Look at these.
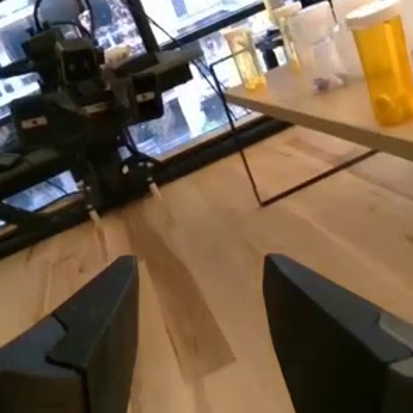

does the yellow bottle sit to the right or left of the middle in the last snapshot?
right
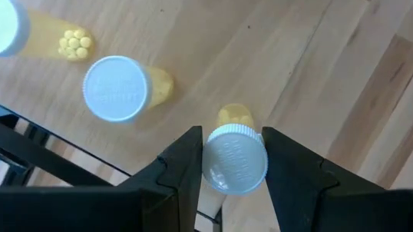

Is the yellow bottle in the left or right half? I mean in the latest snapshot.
left
